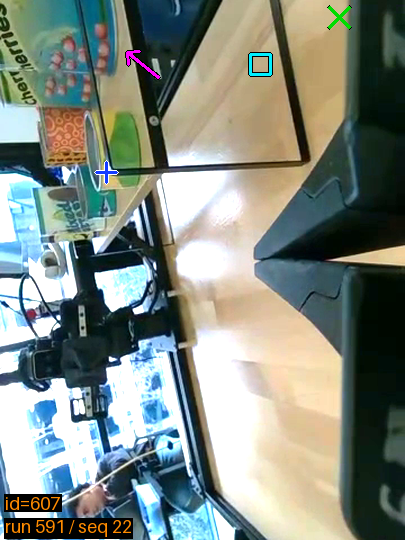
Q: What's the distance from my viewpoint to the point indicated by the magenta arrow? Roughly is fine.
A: approx. 0.31 meters
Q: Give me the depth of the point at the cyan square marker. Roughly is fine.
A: approx. 0.39 meters
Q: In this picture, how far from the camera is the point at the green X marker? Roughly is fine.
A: approx. 0.29 meters
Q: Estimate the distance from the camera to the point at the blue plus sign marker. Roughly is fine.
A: approx. 0.31 meters
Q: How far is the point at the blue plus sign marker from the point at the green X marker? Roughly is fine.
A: approx. 0.22 meters
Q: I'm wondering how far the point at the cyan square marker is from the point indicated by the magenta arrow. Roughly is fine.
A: approx. 0.15 meters
